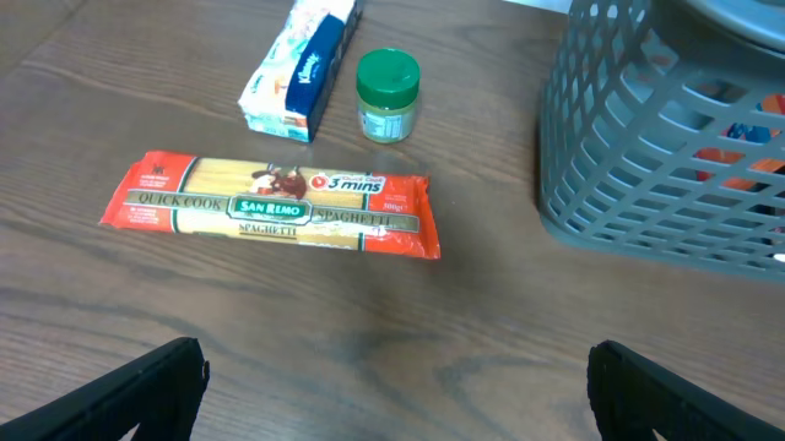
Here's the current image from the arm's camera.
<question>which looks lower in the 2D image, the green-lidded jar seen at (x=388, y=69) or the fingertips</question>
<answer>The fingertips.</answer>
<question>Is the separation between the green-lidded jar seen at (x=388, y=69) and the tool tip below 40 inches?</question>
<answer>Yes.</answer>
